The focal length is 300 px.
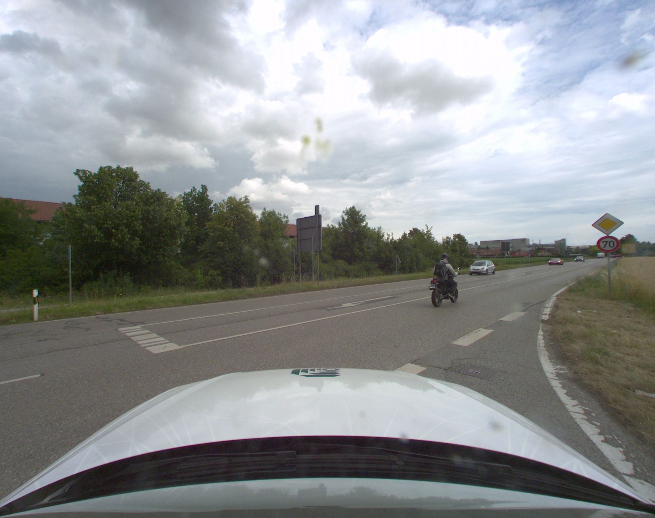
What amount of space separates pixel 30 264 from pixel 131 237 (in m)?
6.55

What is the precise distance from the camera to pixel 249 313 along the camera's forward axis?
9.77 m

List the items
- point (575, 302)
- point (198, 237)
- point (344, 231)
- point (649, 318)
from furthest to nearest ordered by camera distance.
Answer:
point (344, 231), point (198, 237), point (575, 302), point (649, 318)

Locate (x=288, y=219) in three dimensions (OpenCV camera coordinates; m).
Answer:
(-4.60, -4.49, 34.00)

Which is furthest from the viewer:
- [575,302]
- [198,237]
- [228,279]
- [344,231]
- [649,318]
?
[344,231]

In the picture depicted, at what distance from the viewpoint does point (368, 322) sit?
24.6 ft

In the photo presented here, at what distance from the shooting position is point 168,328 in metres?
7.50

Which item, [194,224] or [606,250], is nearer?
[606,250]

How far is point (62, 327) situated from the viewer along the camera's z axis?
8.10 metres

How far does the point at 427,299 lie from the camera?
31.5ft

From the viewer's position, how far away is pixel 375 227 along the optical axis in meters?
40.3

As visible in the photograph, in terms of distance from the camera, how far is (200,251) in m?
26.5

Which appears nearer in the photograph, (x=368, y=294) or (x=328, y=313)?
(x=328, y=313)

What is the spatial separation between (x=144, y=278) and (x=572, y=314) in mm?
24090

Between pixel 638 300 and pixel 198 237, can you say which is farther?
pixel 198 237

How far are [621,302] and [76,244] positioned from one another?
25.1 meters

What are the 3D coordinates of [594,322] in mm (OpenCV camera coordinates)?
(5896, 1388, 6925)

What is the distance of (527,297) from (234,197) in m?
22.5

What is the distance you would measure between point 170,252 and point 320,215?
11.1 metres

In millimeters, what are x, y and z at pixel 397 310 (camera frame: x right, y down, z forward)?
(2153, 1590, 9386)

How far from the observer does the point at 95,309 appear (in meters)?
10.8

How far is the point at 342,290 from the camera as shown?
17373 millimetres

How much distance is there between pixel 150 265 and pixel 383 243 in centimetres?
2785
